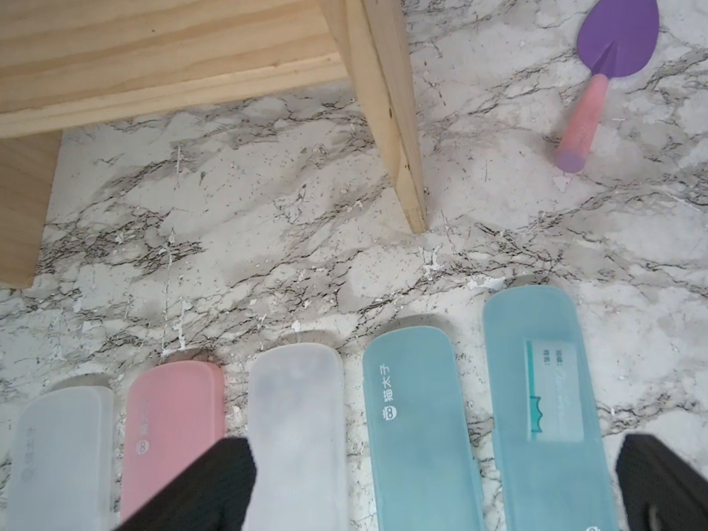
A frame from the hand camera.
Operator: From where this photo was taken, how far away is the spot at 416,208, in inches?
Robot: roughly 11.6 in
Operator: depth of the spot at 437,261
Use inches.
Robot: roughly 13.5 in
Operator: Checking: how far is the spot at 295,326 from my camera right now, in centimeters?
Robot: roughly 36.5 cm
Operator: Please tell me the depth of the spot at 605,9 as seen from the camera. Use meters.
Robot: roughly 0.339 m
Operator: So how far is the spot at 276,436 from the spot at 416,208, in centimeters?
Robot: roughly 20.1 cm
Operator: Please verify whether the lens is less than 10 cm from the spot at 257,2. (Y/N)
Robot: N
